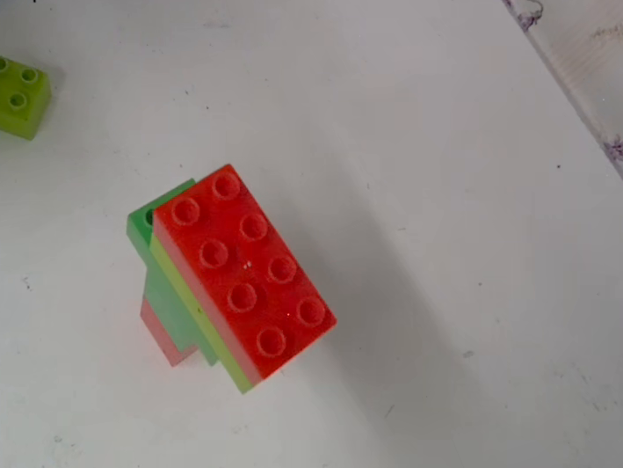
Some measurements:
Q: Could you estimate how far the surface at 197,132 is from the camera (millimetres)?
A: 362 mm
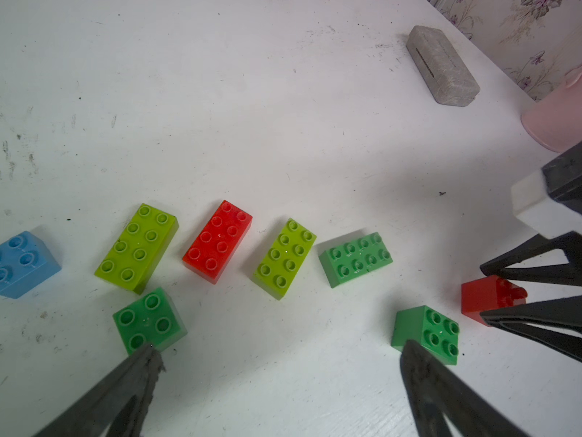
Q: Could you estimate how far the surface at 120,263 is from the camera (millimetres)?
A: 184 mm
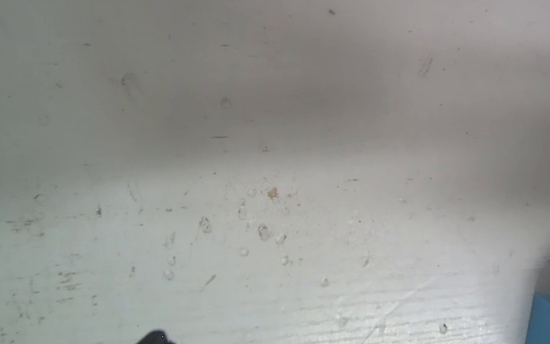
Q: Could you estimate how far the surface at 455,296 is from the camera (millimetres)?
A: 173 mm
